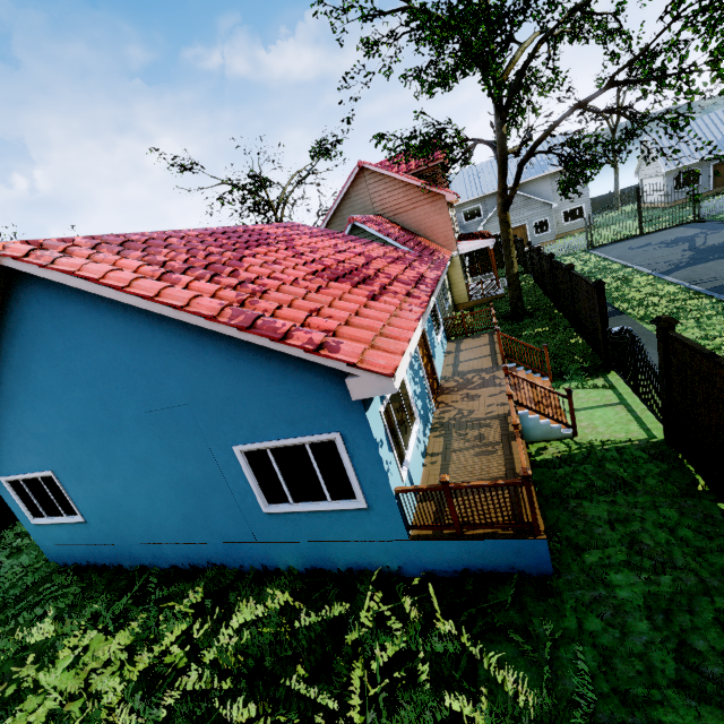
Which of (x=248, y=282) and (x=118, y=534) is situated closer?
(x=248, y=282)

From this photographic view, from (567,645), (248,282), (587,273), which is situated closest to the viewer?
(567,645)

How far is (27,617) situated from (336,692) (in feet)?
25.4

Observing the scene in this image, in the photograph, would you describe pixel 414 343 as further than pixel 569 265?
No

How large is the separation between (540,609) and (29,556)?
1318 centimetres

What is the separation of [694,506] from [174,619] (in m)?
9.01

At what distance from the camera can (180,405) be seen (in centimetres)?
606

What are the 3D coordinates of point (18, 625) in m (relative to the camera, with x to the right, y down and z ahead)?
(-7.54, 5.77, 7.95)

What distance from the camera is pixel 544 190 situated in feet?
115

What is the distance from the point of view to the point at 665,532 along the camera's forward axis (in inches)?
215

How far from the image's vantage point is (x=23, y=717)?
5945mm

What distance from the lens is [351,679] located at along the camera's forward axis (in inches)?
203

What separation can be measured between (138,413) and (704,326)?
15441 millimetres

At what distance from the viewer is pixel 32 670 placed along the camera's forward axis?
21.7 ft

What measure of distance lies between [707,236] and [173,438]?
28658 millimetres

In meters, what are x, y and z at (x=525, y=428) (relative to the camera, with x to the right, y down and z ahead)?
(3.73, 1.51, 8.27)

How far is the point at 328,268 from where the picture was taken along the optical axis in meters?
8.38

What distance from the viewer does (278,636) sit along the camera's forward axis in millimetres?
5695

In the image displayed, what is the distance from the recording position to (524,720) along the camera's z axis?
12.6 feet

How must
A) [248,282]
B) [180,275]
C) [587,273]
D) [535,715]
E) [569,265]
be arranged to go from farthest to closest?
1. [587,273]
2. [569,265]
3. [248,282]
4. [180,275]
5. [535,715]

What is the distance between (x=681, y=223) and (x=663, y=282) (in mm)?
15053

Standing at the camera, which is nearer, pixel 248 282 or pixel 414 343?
pixel 414 343

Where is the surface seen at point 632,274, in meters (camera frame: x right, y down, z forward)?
(13.78, -4.46, 18.41)
